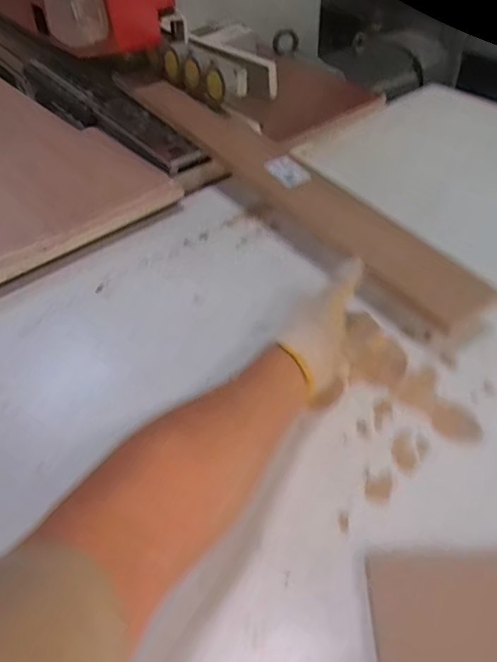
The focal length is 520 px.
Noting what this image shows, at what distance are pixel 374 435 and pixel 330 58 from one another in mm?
1300

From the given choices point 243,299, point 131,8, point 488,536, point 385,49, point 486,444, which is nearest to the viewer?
point 488,536

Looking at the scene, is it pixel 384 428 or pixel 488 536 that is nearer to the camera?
pixel 488 536

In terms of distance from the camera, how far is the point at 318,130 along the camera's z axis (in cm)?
89.5

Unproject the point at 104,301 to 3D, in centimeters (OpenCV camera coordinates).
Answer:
(-17.1, -3.6, 61.5)

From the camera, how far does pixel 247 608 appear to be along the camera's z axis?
0.395m

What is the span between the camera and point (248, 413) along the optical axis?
387mm

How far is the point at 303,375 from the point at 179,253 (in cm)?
31.4

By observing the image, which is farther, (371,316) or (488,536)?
(371,316)

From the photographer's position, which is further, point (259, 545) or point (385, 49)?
point (385, 49)

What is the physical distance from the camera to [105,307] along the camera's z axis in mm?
606

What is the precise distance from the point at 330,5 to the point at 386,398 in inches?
49.65

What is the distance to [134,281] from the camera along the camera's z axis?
645mm

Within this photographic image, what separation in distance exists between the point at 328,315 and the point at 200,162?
0.398 metres

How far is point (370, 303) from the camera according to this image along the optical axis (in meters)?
0.579

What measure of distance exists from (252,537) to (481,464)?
8.41 inches

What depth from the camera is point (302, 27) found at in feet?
4.534

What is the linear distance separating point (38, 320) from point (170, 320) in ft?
0.493

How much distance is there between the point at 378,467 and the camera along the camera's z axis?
46.9cm

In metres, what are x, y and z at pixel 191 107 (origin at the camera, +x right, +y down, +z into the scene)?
(-0.090, -0.352, 0.818)

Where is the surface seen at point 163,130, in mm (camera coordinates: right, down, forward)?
(-133, -314, 813)

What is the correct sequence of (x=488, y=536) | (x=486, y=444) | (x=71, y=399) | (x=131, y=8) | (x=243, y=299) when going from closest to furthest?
(x=488, y=536)
(x=486, y=444)
(x=71, y=399)
(x=243, y=299)
(x=131, y=8)

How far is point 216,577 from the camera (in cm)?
41.0
